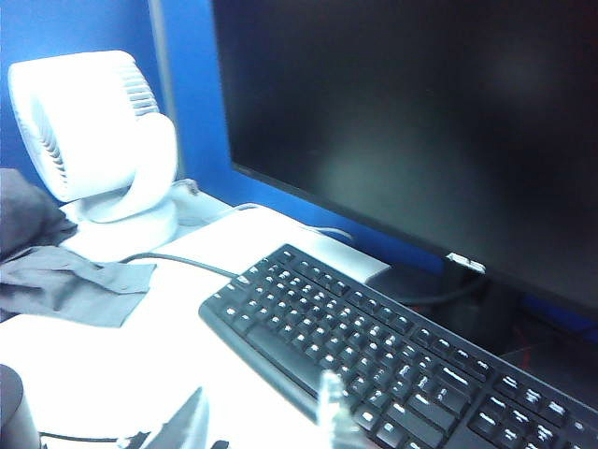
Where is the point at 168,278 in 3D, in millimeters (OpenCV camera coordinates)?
(-177, 72, 554)

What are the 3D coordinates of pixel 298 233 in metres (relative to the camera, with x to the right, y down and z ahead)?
(-0.009, 0.016, 0.654)

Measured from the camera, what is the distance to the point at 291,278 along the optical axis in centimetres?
50.3

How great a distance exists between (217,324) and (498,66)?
1.174 feet

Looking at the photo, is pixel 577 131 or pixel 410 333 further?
pixel 410 333

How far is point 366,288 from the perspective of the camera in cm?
48.1

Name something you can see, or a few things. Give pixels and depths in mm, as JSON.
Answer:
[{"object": "dark monitor", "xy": [420, 113], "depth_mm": 326}, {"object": "white fan", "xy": [92, 141], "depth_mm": 556}]

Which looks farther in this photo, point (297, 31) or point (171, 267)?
point (171, 267)

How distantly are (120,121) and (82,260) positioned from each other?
19.1 centimetres

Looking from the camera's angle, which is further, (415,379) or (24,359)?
(24,359)

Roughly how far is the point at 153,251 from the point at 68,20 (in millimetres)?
373

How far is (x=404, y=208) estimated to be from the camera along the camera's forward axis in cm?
37.3

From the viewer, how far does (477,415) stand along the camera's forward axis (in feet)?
1.160

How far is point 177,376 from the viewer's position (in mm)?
421

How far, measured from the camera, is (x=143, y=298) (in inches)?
20.34

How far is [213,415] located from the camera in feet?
1.262

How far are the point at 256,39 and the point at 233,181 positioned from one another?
0.387m

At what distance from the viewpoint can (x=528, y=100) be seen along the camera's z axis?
0.271m
